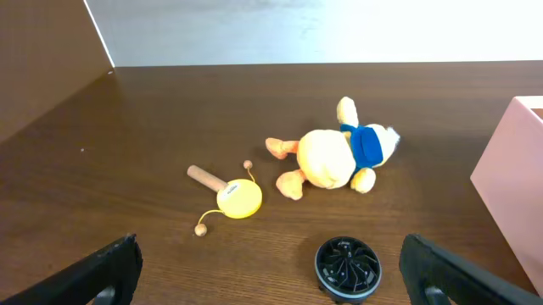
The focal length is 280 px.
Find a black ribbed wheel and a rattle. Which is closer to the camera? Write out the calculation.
Black ribbed wheel: pixel (348, 265), depth ≈ 21.8 cm
Rattle: pixel (238, 193), depth ≈ 30.8 cm
Compare the depths: 21.8 < 30.8
Closer: black ribbed wheel
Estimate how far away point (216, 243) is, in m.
0.274
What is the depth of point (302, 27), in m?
0.560
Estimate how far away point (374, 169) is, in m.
0.335
